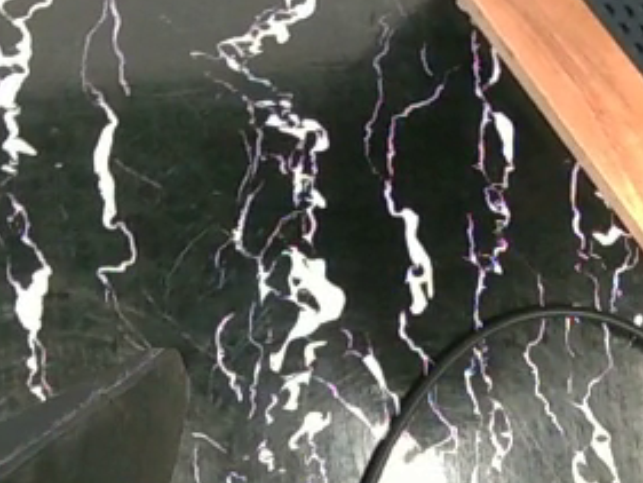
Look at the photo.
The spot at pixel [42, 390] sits 40.9 centimeters from the camera.
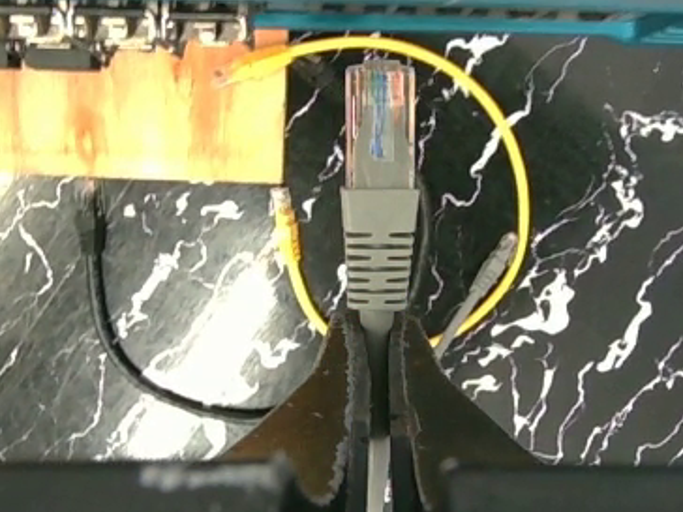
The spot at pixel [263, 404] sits 45.2 centimeters from the camera.
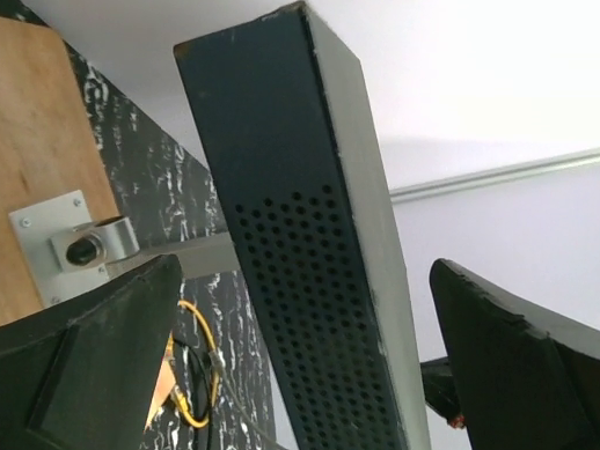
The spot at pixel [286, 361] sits 16.7 centimeters from the camera.
